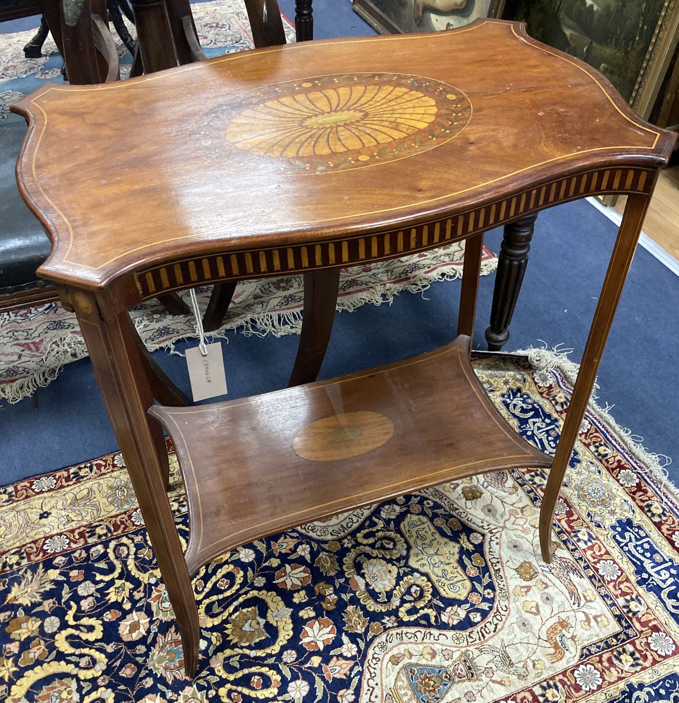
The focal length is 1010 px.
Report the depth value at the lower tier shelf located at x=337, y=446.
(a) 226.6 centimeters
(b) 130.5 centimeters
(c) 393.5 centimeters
b
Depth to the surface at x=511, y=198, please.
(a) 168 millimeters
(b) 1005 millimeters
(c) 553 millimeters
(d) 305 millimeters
b
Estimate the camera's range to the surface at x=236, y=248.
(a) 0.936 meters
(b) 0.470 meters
a
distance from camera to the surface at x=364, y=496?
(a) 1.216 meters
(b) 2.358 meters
a
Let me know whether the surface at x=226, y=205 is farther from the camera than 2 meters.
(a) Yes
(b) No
b
